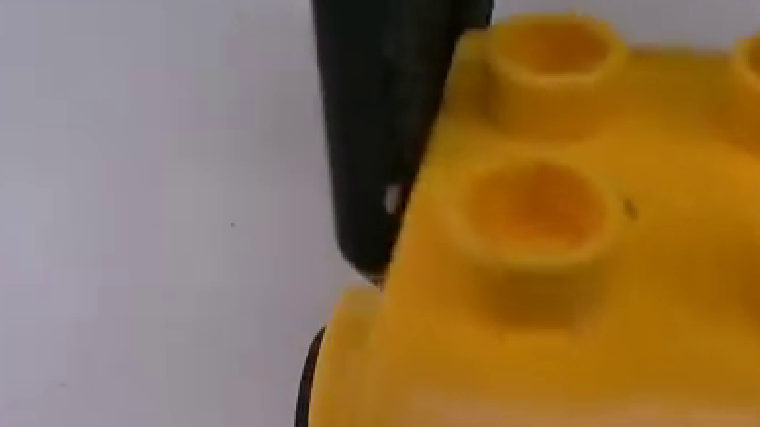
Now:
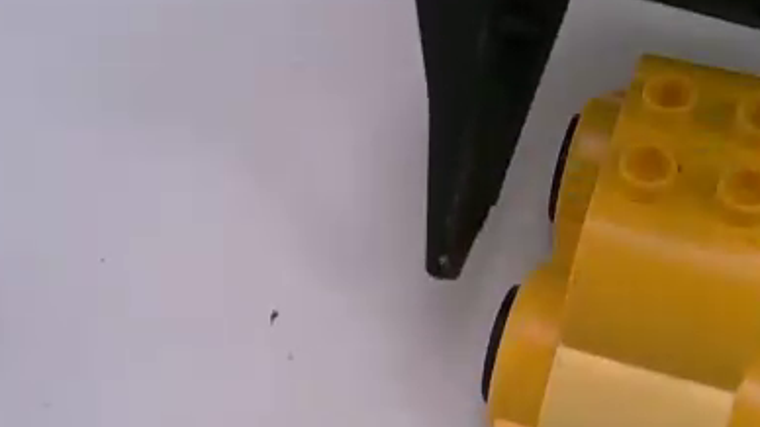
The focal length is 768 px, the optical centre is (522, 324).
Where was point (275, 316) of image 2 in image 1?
out of view
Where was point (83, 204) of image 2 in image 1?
out of view
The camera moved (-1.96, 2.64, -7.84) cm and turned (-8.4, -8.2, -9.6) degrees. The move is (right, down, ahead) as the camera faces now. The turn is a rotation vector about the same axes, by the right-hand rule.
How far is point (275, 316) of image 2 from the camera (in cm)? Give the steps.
In image 1: out of view, so can't triangulate
Depth ≈ 18.2 cm
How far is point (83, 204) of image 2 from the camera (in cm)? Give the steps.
In image 1: out of view, so can't triangulate
Depth ≈ 19.7 cm
